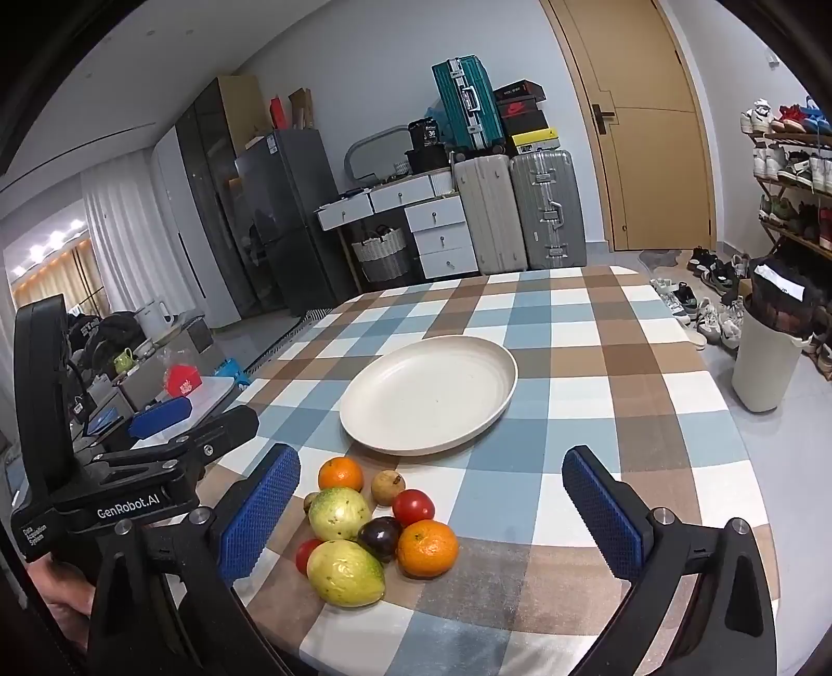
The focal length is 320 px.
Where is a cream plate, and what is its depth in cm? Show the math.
Pixel: (426, 398)
Endpoints: (344, 427), (515, 365)
Size in pixels = √((515 − 344)² + (427 − 365)²) = 182 px
Real size ≈ 19.4 cm
Distance from the camera = focal length × real size ÷ size in pixels = 320 × 19.4 ÷ 182 = 34.1 cm
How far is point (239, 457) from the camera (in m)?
0.351
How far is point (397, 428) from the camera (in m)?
0.328
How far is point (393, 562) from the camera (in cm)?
20.0
